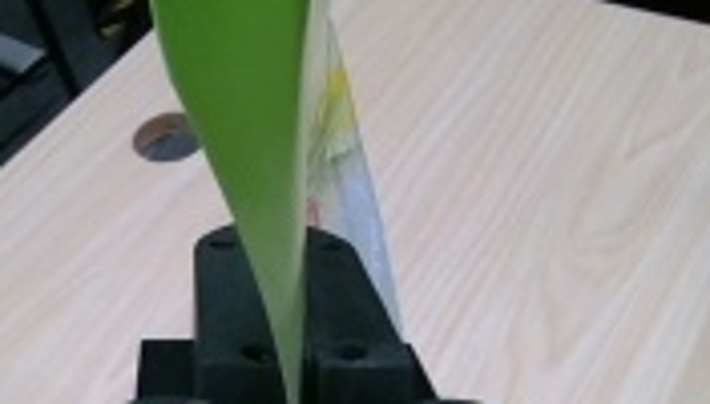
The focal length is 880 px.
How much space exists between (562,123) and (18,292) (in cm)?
34.5

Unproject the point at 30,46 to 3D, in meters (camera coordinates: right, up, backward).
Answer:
(-0.662, 0.319, -1.741)

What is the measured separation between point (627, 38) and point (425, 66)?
133mm

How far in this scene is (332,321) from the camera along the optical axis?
9.3 cm

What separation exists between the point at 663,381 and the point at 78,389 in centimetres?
28.8

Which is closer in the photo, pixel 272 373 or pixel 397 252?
pixel 272 373

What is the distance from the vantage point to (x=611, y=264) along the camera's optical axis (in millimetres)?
492

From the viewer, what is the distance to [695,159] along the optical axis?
54.8cm

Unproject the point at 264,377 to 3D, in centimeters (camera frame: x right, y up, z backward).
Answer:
(-0.9, -1.7, -8.5)

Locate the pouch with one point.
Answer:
(248, 34)

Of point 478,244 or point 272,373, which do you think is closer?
point 272,373

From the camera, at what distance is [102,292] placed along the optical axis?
47.9cm

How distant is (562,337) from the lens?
45.8cm

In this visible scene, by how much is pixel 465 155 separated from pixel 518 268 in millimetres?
92

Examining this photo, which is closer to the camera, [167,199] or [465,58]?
[167,199]

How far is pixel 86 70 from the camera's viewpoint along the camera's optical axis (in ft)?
5.442

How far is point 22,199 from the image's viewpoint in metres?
0.535

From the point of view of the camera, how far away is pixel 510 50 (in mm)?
626
